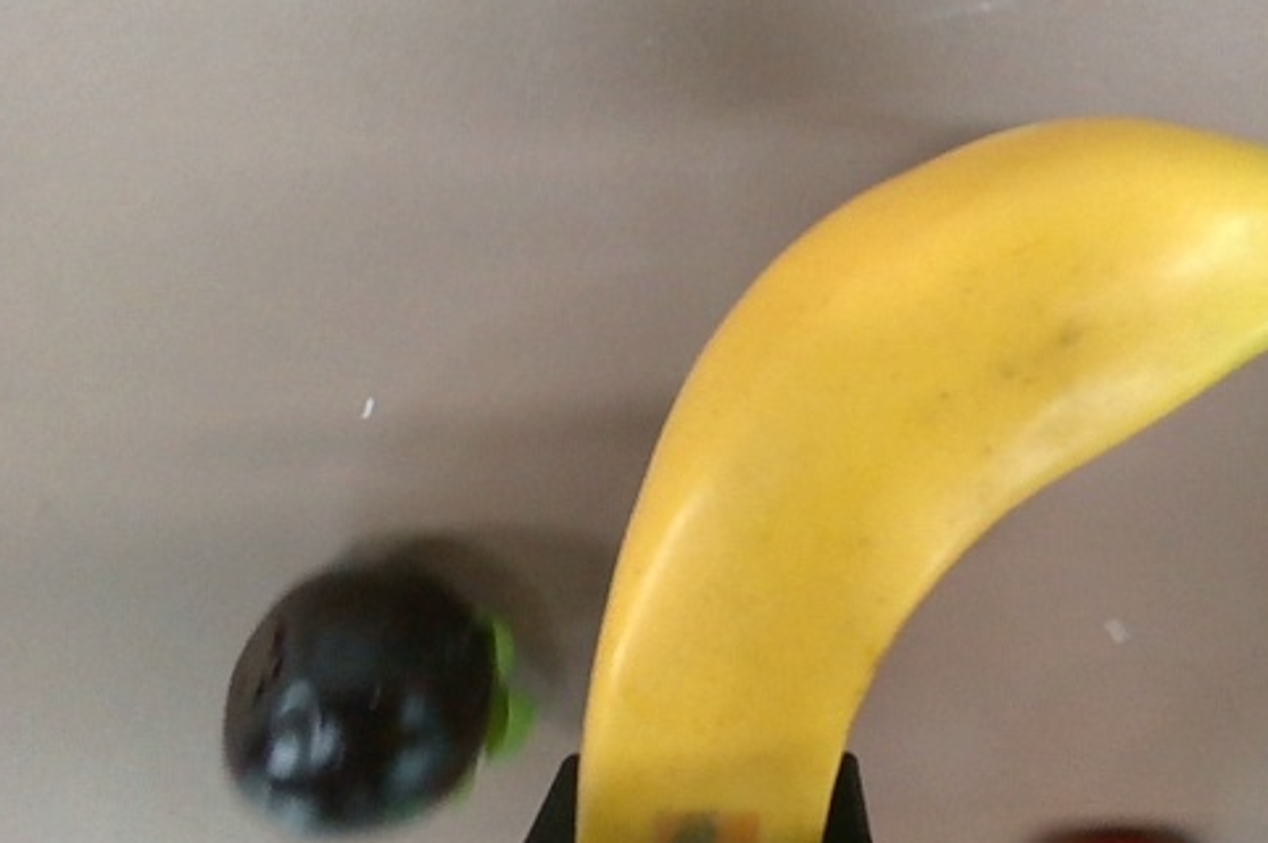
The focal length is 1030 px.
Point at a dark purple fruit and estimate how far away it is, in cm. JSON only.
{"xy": [359, 691], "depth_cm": 21.5}
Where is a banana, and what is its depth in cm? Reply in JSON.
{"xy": [923, 443], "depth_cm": 11.0}
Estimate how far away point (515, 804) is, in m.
0.299
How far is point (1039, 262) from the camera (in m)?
0.108
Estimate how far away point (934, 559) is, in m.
0.117
